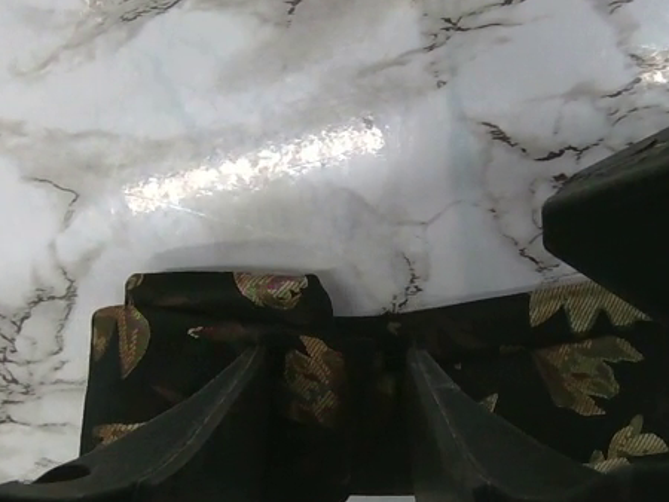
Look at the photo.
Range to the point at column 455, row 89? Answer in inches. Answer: About 6.1 inches.
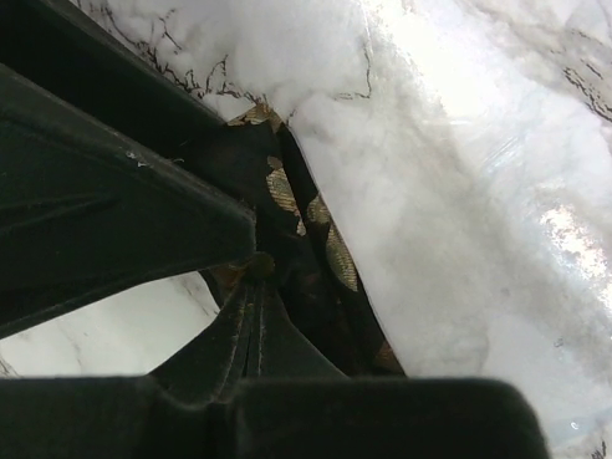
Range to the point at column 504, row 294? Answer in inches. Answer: About 5.6 inches.
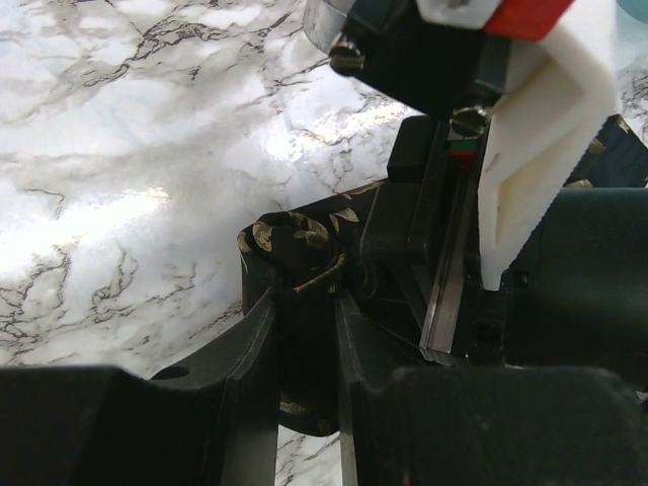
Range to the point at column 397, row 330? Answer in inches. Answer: About 6.3 inches.
